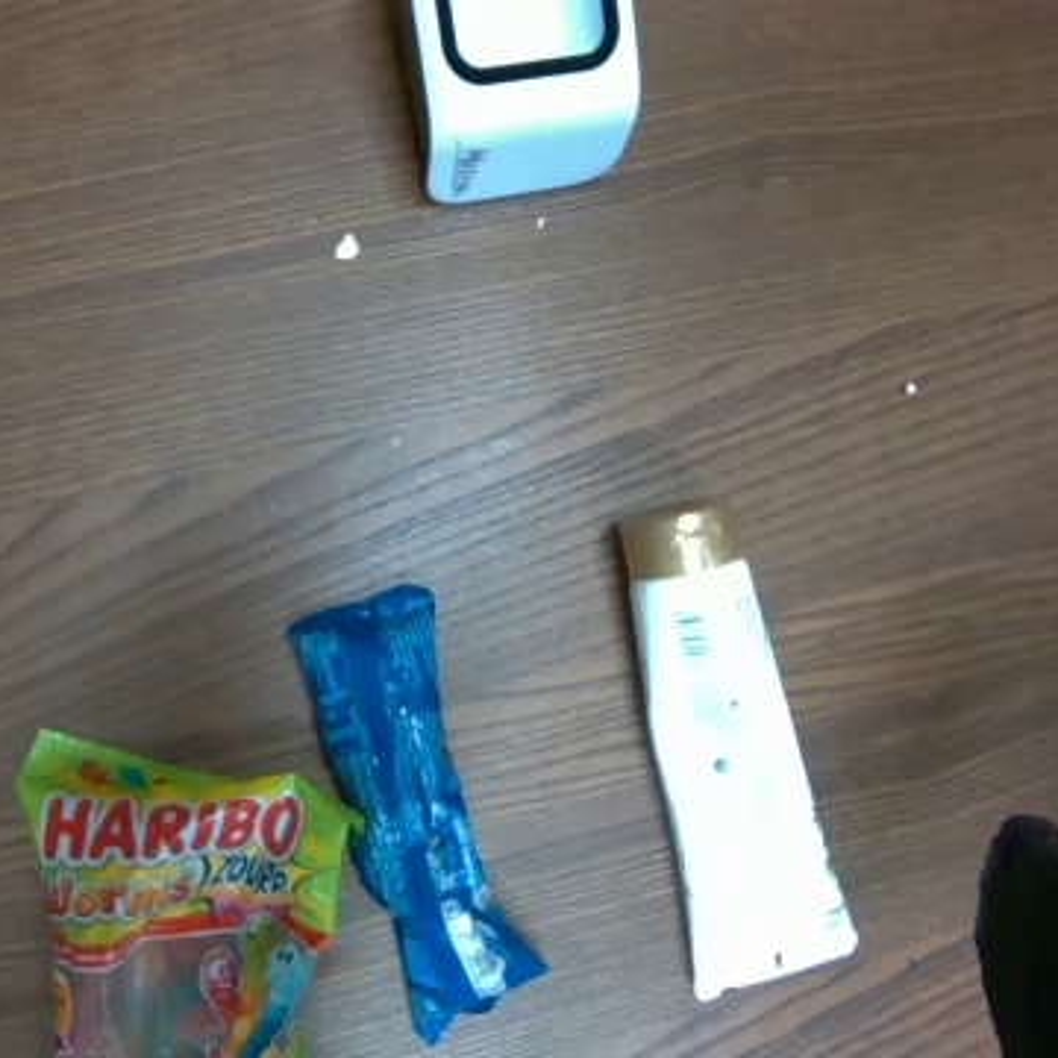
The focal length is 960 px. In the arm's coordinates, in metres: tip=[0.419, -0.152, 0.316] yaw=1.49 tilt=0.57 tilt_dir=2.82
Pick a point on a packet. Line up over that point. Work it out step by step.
Packet: pixel (186, 853)
Spot straight below the gripper: (343, 683)
Error right in the image ≈ -0.058 m
Error up in the image ≈ -0.064 m
Image right, in the arm's axes = (cos(yaw), sin(yaw)) = (cos(1.49), sin(1.49)) = (0.081, 0.997)
Image up, in the arm's axes = (-sin(yaw), cos(yaw)) = (-0.997, 0.081)
Move = error right × image right + error up × image up = -0.058 × (0.081, 0.997) + (-0.064) × (-0.997, 0.081) = (0.059, -0.063) m
Goal = tip + move = (0.419, -0.152) + (0.059, -0.063) = (0.478, -0.215) m
Length of the move = √(0.059² + (-0.063)²) = 0.086 m
Lined up before the move (within 0.02 m)? 0.086 ≥ 0.02, so no
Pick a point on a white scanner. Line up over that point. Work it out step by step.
White scanner: pixel (527, 63)
Spot straight below the gripper: (343, 683)
Error right in the image ≈ 0.063 m
Error up in the image ≈ 0.245 m
Image right, in the arm's axes = (cos(yaw), sin(yaw)) = (cos(1.49), sin(1.49)) = (0.081, 0.997)
Image up, in the arm's axes = (-sin(yaw), cos(yaw)) = (-0.997, 0.081)
Move = error right × image right + error up × image up = 0.063 × (0.081, 0.997) + 0.245 × (-0.997, 0.081) = (-0.239, 0.083) m
Goal = tip + move = (0.419, -0.152) + (-0.239, 0.083) = (0.180, -0.069) m
Length of the move = √((-0.239)² + 0.083²) = 0.253 m
Lined up before the move (within 0.02 m)? 0.253 ≥ 0.02, so no
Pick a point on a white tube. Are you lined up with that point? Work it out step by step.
White tube: pixel (768, 915)
Spot straight below the gripper: (343, 683)
Error right in the image ≈ 0.186 m
Error up in the image ≈ -0.099 m
Image right, in the arm's axes = (cos(yaw), sin(yaw)) = (cos(1.49), sin(1.49)) = (0.081, 0.997)
Image up, in the arm's axes = (-sin(yaw), cos(yaw)) = (-0.997, 0.081)
Move = error right × image right + error up × image up = 0.186 × (0.081, 0.997) + (-0.099) × (-0.997, 0.081) = (0.114, 0.177) m
Goal = tip + move = (0.419, -0.152) + (0.114, 0.177) = (0.533, 0.025) m
Length of the move = √(0.114² + 0.177²) = 0.211 m
Lined up (within 0.02 m)? 0.211 ≥ 0.02, so no
